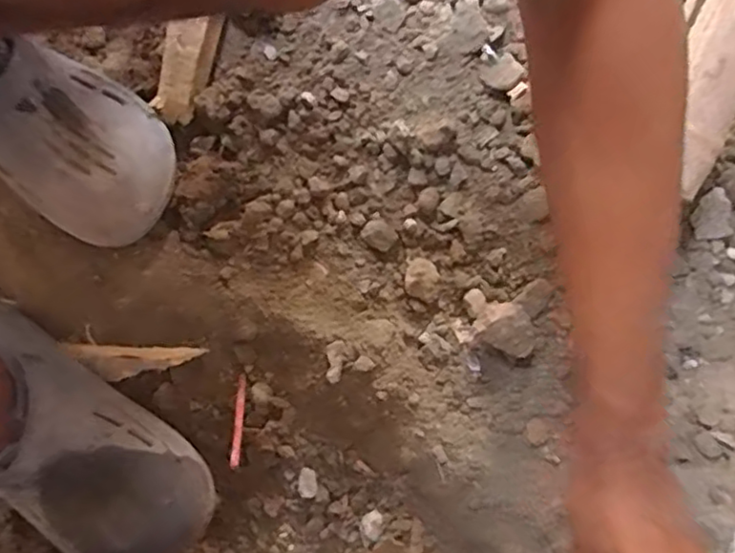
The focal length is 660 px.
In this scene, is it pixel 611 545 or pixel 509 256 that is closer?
pixel 611 545

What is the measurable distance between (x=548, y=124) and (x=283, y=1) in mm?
144

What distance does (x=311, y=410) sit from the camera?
1.747 feet

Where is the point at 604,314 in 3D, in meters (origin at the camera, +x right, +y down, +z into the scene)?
(0.125, 0.020, 0.349)

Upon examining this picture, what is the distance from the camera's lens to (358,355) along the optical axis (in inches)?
19.95

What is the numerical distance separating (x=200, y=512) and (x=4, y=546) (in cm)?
16.2

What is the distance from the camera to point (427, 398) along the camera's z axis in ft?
1.634

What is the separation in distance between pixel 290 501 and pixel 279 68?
1.141 feet

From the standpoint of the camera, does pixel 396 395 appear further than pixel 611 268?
Yes

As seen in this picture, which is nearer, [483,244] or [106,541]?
[106,541]

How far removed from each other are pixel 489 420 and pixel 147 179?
12.52 inches

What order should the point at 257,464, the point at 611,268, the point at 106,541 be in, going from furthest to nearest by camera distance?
the point at 257,464, the point at 106,541, the point at 611,268

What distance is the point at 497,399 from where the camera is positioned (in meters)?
0.500

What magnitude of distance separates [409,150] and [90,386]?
31.0cm

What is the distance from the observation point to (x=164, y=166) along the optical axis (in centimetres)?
52.2

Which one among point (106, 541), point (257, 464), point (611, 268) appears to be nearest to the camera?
point (611, 268)

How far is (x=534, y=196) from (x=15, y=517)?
48.0cm

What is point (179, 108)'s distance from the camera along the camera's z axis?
53.8 centimetres

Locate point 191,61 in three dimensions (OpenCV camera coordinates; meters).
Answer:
(-0.140, -0.171, 0.527)

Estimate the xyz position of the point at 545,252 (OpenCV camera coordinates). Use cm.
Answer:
(14.0, -1.9, 52.2)

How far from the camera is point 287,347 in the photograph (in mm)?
524

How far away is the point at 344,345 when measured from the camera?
1.674 feet

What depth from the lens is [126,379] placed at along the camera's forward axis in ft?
1.790
